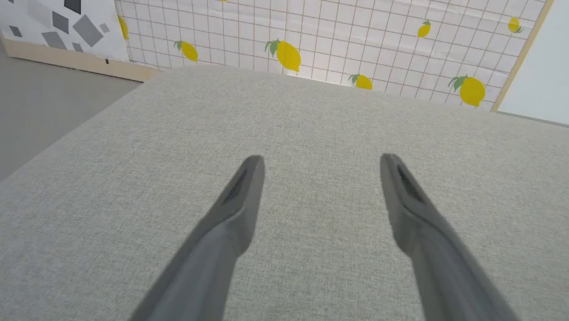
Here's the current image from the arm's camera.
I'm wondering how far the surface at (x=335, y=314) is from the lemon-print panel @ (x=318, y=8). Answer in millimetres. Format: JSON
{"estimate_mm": 823}
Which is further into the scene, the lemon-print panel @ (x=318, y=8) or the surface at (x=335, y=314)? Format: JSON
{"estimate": "lemon-print panel @ (x=318, y=8)"}
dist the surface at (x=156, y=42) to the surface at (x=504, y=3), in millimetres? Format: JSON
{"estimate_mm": 1043}
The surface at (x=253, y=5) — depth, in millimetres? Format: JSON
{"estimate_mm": 847}
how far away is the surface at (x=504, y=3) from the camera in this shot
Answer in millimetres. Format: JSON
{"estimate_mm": 689}
